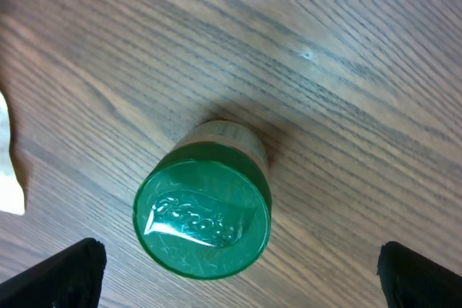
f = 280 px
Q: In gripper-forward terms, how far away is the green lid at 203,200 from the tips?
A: 29 millimetres in the pointing direction.
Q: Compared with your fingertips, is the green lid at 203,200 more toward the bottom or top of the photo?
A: The green lid at 203,200 is closer to the top edge than the fingertips.
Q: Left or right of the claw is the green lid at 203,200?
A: Left, as far as I can tell.
